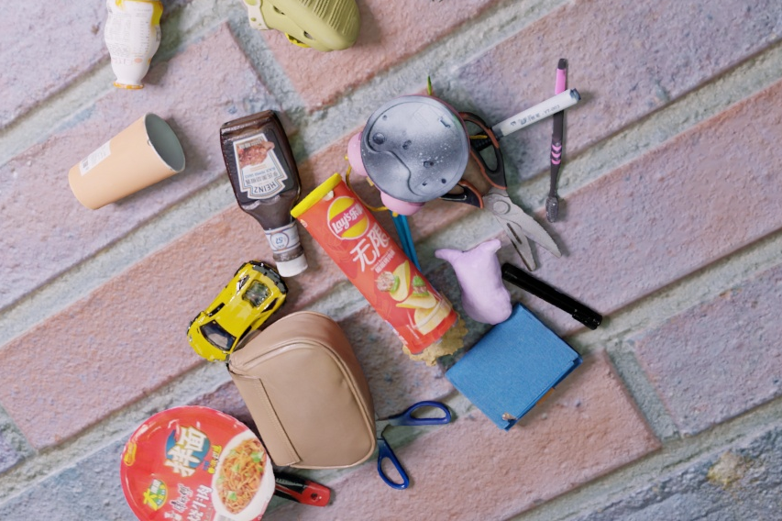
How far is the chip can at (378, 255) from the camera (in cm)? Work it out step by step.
Edge pixels: (313, 189), (450, 354)
True span parallel to the image plane ≈ 24.2 cm
Apparent span = sqrt((450 - 313)^2 + (354 - 189)^2) = 214 px
Focal length ≈ 840 px
Depth = focal length * true span / apparent span = 840 * 24.2 / 214 = 95.0 cm
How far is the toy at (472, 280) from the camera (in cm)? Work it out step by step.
Edge pixels: (480, 243), (495, 324)
True span parallel to the image plane ≈ 9.7 cm
Apparent span = sqrt((495 - 480)^2 + (324 - 243)^2) = 82 px
Depth = focal length * true span / apparent span = 840 * 9.7 / 82 = 99.4 cm
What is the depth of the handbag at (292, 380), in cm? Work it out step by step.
Edge pixels: (274, 321), (346, 468)
True span parallel to the image plane ≈ 19.7 cm
Apparent span = sqrt((346 - 274)^2 + (468 - 321)^2) = 164 px
Depth = focal length * true span / apparent span = 840 * 19.7 / 164 = 100.9 cm
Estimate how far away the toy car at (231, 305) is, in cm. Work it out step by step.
Edge pixels: (276, 270), (195, 352)
True span parallel to the image plane ≈ 14.1 cm
Apparent span = sqrt((276 - 195)^2 + (352 - 270)^2) = 115 px
Depth = focal length * true span / apparent span = 840 * 14.1 / 115 = 103.0 cm
